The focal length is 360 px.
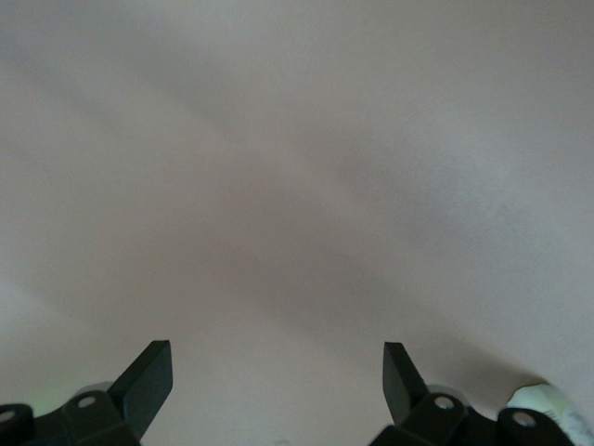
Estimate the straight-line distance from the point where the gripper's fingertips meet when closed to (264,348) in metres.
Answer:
0.295

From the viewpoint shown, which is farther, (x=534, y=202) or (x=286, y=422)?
(x=286, y=422)

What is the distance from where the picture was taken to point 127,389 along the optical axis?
0.114 m

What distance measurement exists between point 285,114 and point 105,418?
11.06 inches

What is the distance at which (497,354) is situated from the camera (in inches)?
17.37

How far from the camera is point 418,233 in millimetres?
375

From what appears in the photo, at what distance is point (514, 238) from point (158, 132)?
1.228 feet

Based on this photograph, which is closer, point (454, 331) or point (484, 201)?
point (484, 201)

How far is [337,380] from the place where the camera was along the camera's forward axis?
0.463 metres

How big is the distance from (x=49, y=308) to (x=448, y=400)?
0.471m

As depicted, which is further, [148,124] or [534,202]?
[534,202]

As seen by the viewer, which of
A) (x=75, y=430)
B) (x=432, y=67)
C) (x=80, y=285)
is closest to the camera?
(x=75, y=430)

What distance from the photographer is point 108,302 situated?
1.376 ft

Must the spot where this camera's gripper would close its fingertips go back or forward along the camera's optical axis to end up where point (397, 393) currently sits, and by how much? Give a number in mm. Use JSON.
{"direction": "back", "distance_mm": 36}

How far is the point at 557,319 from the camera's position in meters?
0.417

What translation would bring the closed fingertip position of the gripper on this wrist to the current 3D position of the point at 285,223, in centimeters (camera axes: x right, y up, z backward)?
(-0.5, 6.6, -20.9)

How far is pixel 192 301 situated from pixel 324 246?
0.167 metres

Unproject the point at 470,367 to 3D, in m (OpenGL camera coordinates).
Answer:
(0.215, -0.177, -0.451)

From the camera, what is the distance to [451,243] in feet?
1.242

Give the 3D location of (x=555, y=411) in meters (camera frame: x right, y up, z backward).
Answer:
(0.318, -0.229, -0.445)

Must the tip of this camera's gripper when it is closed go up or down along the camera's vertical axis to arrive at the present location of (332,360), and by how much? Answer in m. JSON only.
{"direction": "down", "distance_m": 0.106}

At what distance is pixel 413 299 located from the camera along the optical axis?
0.409m

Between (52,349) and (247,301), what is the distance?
0.870ft

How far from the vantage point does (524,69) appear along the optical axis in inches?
12.11

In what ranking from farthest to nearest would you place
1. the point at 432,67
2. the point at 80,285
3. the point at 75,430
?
the point at 80,285 > the point at 432,67 > the point at 75,430

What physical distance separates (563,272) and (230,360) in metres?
0.399

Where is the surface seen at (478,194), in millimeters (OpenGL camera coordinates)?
(177, 32, -355)
